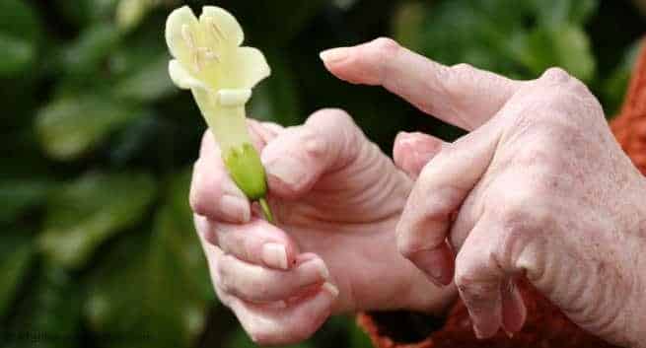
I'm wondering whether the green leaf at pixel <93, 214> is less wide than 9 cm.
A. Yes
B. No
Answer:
A
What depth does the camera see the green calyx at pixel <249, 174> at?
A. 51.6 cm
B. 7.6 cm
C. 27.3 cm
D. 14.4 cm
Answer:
A
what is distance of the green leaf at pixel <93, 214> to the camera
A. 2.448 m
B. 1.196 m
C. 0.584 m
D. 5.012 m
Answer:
B
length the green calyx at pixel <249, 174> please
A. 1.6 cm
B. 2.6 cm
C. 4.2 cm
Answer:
B
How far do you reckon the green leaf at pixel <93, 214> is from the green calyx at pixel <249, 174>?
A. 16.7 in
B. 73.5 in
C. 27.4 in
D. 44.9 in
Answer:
C
